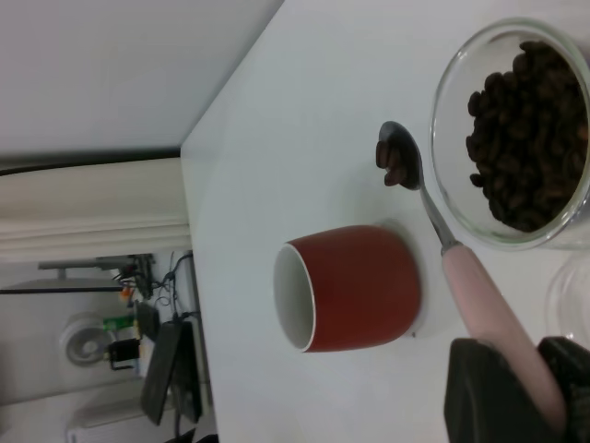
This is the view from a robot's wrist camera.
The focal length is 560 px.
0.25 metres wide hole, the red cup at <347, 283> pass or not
yes

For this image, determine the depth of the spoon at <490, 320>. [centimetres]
The camera is 12.4 centimetres from the spoon at <490, 320>.

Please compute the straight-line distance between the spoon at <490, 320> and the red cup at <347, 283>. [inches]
Somewhere around 10.0 inches.

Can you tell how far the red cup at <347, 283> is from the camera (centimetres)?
Roughly 37.6 centimetres from the viewpoint.

